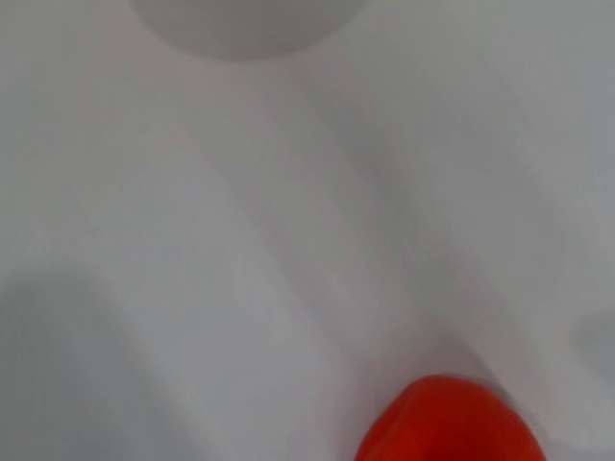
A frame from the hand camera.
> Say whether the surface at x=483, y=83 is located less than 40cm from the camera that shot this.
yes
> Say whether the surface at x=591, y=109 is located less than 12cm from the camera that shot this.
no
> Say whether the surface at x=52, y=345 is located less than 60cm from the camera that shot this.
yes
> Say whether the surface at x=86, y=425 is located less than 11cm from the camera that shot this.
no
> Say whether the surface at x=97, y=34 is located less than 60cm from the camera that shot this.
yes
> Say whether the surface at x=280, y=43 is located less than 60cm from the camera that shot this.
yes
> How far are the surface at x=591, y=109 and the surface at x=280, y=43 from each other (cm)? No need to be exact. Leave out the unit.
16
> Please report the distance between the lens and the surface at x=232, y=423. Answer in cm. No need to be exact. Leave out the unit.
26
